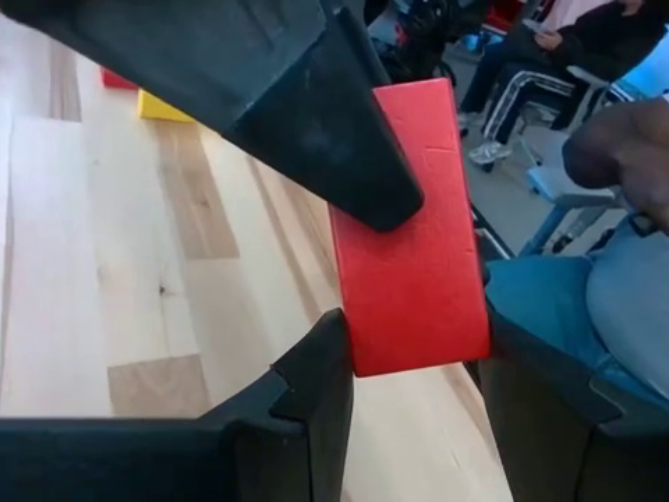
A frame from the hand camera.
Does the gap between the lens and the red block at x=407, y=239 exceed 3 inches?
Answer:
yes
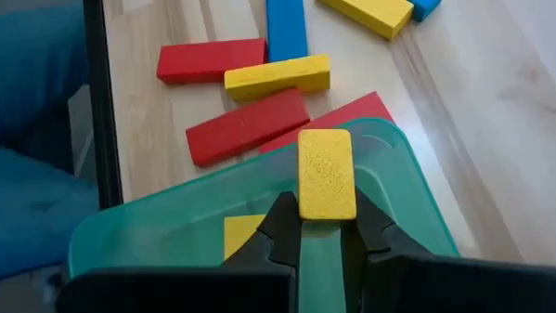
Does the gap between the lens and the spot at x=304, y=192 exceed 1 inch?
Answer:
yes
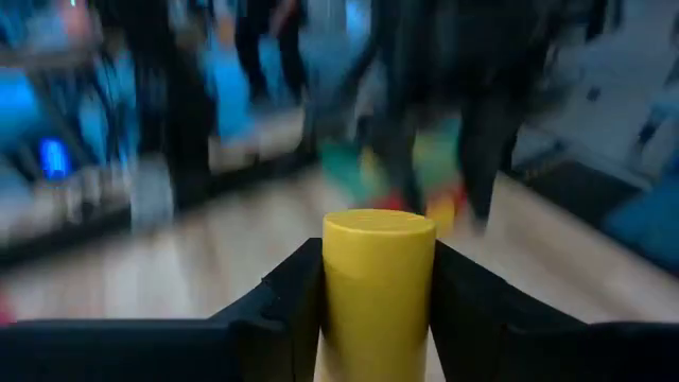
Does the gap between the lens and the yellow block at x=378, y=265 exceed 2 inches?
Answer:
yes
